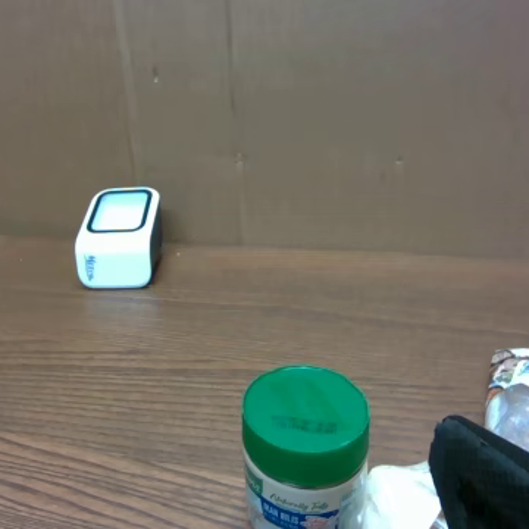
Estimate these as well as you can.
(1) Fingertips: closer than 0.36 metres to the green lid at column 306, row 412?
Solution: Yep.
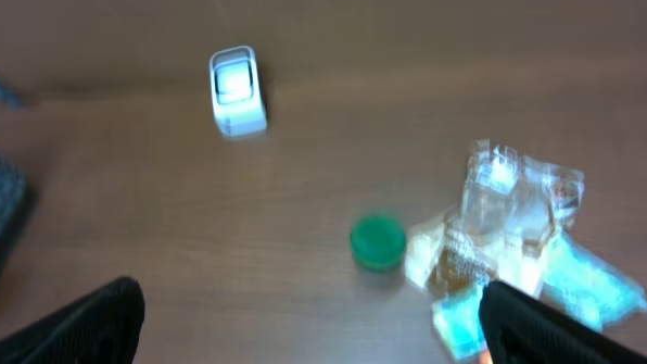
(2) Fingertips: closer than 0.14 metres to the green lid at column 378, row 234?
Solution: Nope.
